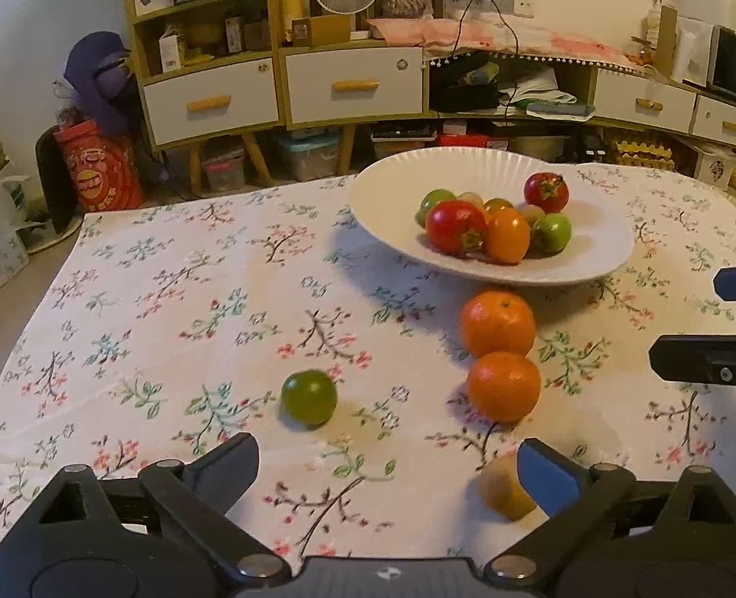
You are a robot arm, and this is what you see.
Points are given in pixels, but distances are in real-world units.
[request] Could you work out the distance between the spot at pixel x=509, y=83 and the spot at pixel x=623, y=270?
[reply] I'd say 1065 mm.
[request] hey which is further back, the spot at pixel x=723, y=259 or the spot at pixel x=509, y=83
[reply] Farther: the spot at pixel x=509, y=83
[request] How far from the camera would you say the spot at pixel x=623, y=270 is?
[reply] Approximately 301 mm.
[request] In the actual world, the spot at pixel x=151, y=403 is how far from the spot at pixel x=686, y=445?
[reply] I'd say 300 mm.
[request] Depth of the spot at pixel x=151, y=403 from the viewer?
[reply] It's 222 mm away.
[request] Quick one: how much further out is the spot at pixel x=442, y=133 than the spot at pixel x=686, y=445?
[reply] Estimated 1026 mm.
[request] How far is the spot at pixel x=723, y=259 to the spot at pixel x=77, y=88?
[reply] Approximately 1438 mm.
